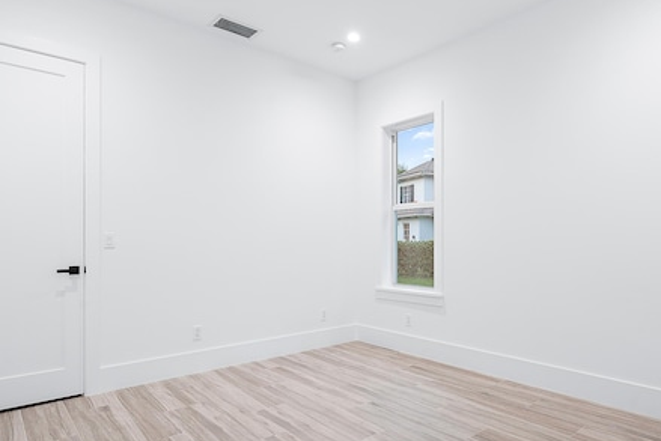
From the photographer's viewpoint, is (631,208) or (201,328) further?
(201,328)

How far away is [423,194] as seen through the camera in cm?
454

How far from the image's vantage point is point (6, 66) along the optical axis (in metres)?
3.18

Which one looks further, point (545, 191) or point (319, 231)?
point (319, 231)

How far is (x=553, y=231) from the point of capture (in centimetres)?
314

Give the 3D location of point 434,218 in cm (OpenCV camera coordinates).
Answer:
(100, -1, 409)

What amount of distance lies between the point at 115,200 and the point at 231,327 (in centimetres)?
142

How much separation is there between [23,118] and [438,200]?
10.5 ft

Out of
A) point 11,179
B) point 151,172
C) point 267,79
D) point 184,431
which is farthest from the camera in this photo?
point 267,79

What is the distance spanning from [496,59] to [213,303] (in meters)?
3.19

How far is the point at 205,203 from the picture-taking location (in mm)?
3968

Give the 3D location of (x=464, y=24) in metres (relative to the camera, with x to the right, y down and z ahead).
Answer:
(1.14, -1.63, 3.71)

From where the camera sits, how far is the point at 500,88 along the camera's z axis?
11.8 feet

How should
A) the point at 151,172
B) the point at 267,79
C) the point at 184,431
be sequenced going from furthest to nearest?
the point at 267,79 > the point at 151,172 > the point at 184,431

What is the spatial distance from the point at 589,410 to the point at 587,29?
2.62 meters

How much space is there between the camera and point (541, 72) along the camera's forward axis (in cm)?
331

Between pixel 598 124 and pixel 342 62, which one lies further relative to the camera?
pixel 342 62

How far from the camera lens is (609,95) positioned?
9.49 feet

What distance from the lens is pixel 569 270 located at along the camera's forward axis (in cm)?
302

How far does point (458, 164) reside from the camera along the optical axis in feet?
12.7

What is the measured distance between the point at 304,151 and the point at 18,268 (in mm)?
2573

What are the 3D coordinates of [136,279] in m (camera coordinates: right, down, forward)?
(-1.49, 0.47, 3.57)

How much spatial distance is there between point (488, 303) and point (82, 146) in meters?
3.33
